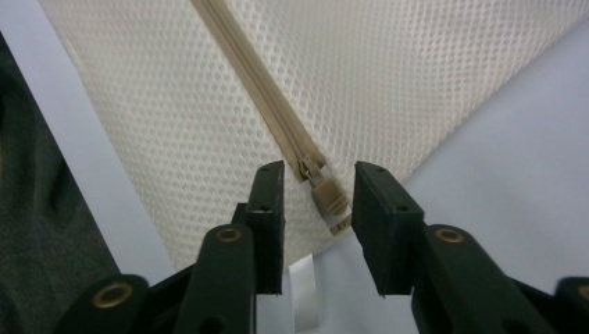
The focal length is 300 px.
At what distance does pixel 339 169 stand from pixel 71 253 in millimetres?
167

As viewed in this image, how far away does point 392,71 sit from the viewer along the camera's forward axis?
0.495 ft

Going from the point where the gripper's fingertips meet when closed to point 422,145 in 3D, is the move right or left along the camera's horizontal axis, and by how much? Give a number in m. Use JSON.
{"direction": "right", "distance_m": 0.054}

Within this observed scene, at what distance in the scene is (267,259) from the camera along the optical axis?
7.1cm

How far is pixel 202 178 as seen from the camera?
0.354 ft

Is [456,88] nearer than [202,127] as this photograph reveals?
No

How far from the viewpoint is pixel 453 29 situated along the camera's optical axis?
0.159m

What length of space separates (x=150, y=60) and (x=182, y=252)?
7.5 cm

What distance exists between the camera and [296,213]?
114 mm

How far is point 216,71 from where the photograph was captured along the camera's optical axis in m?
0.107

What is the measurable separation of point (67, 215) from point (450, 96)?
23.6 centimetres

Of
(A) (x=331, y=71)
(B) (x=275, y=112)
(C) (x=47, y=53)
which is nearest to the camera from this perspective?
(B) (x=275, y=112)

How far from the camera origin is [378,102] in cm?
14.0

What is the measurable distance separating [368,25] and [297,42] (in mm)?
58

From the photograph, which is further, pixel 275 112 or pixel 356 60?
pixel 356 60

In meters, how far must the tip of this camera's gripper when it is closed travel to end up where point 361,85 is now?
0.058

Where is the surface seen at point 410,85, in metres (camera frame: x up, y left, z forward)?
(0.041, -0.060, 0.154)

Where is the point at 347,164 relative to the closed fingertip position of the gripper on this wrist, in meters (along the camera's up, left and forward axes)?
(0.007, -0.011, 0.000)

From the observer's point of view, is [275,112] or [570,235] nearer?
[275,112]

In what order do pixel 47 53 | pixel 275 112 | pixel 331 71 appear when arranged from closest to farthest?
pixel 275 112
pixel 331 71
pixel 47 53

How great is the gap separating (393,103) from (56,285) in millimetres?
214

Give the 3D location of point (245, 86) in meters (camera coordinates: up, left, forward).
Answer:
(0.028, 0.017, 0.105)

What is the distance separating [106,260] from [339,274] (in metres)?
0.137

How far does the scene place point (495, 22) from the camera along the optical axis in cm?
15.6

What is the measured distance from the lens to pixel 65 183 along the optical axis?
204 mm

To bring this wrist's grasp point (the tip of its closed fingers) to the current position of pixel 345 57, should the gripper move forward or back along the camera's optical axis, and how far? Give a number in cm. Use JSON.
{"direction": "forward", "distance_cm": 2.5}

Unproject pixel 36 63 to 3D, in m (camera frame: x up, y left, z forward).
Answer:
(0.051, 0.126, 0.147)
